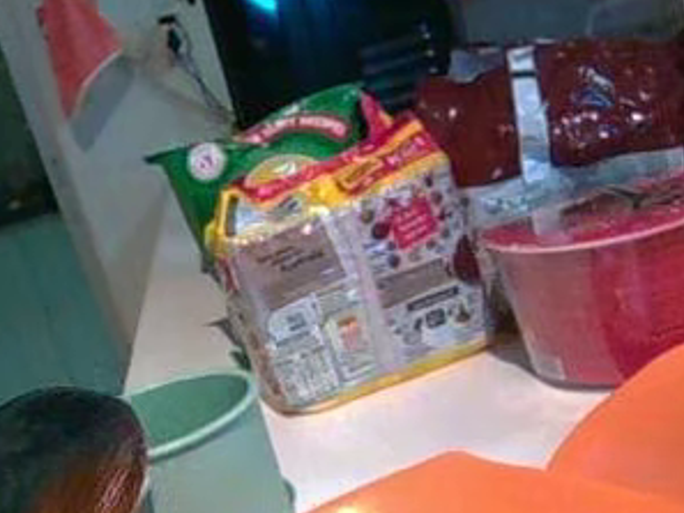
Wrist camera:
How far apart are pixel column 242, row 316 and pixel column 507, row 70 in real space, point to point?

Around 203 millimetres.

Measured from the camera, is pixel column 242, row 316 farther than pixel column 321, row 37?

No.

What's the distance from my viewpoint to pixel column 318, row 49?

Around 644 millimetres.

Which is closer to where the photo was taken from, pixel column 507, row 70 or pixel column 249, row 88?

Pixel column 507, row 70.

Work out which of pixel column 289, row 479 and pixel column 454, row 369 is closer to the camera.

Pixel column 289, row 479.

